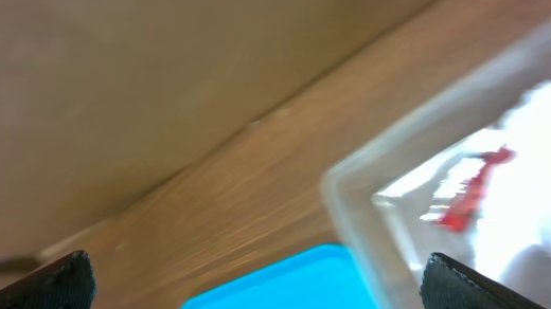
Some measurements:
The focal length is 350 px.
Operator: Pixel (282,220) or pixel (40,293): which one is farther away from the camera? Reply in plain English.
Robot: It would be pixel (282,220).
Operator: From the camera's point of view, is pixel (164,271) or pixel (131,52) farther away? Reply in plain English.
Robot: Probably pixel (164,271).
Operator: I'd like to know the distance between pixel (282,220) and pixel (40,293). (Unit: mm) Reply in plain English.
Robot: 383 millimeters
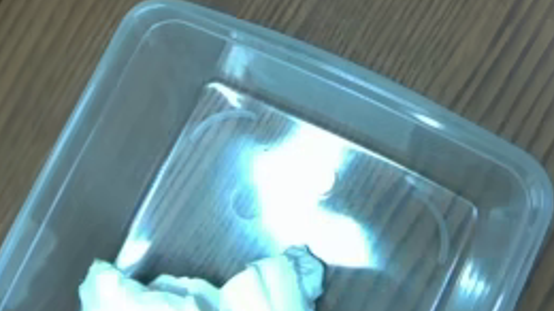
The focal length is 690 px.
Operator: From the camera's point of view, is pixel (410,54) or pixel (533,182) farther away? Reply in plain English.
Robot: Probably pixel (410,54).
Operator: I'd like to know the distance between pixel (410,54) and pixel (444,33). (Unit: mm) Reply in plain English.
Robot: 21 millimeters
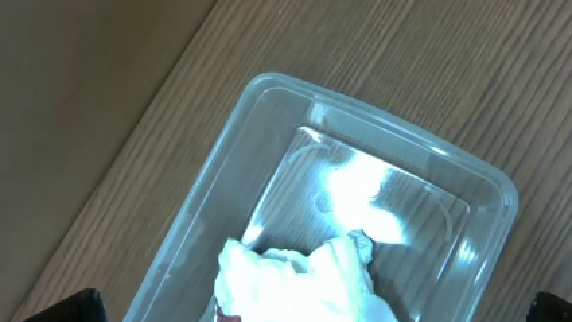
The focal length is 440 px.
Operator: From the camera's point of view, is pixel (224,310) or pixel (66,196) farther away? Reply in plain English.
Robot: Probably pixel (66,196).
Operator: I'd like to know the distance between pixel (106,140) and pixel (194,159). (Unit: mm) Reply in plain English.
Robot: 84 millimeters
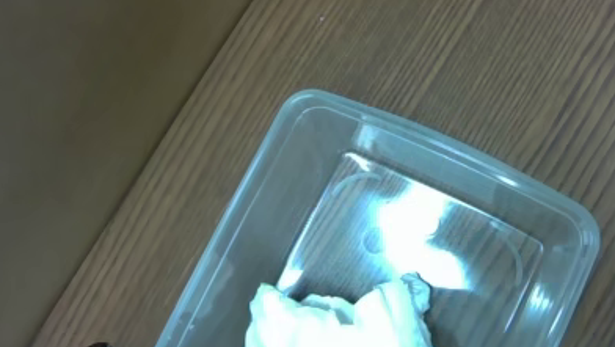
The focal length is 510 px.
Operator: From the camera's point of view, is pixel (35,137) or pixel (16,10) farther away? Reply in plain English.
Robot: Probably pixel (35,137).
Operator: I'd like to know the distance between pixel (531,291) and pixel (496,317). (Unit: mm) Reply in plain English.
Robot: 29 millimeters
